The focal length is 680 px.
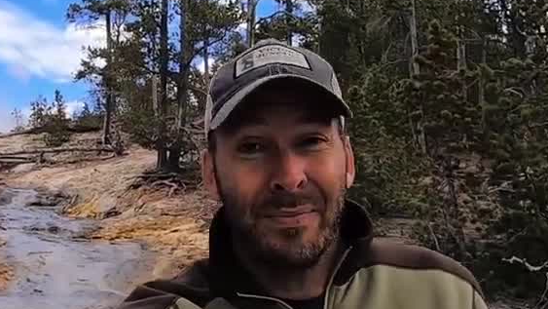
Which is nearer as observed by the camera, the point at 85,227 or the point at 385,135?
the point at 385,135

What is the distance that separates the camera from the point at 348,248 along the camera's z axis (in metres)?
1.87

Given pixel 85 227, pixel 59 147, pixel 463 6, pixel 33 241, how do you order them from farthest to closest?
1. pixel 59 147
2. pixel 463 6
3. pixel 85 227
4. pixel 33 241

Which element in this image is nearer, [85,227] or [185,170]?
[85,227]

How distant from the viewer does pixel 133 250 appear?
10.1 metres

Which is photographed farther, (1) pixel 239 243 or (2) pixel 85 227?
(2) pixel 85 227

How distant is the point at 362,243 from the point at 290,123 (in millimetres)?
392

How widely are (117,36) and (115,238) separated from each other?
41.1ft

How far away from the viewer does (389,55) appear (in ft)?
77.2

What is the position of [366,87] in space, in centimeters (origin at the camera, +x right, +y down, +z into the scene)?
(149, -110, 1129)

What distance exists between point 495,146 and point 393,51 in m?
16.9

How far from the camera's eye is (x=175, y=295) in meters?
1.63

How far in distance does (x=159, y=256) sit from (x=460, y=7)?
12829 millimetres

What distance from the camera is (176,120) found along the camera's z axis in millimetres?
16221

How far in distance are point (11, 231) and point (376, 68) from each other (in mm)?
10191

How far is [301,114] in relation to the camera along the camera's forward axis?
1787mm

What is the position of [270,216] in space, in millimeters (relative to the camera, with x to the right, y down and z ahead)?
(-13, 156, 1719)

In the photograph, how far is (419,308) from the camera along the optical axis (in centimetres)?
177

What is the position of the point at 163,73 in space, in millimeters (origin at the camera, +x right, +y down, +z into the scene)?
(-2891, -2096, 17386)

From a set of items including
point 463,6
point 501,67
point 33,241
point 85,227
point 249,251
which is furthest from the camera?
point 463,6

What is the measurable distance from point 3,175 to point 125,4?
668cm

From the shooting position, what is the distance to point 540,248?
720 centimetres

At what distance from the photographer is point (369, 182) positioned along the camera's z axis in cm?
993
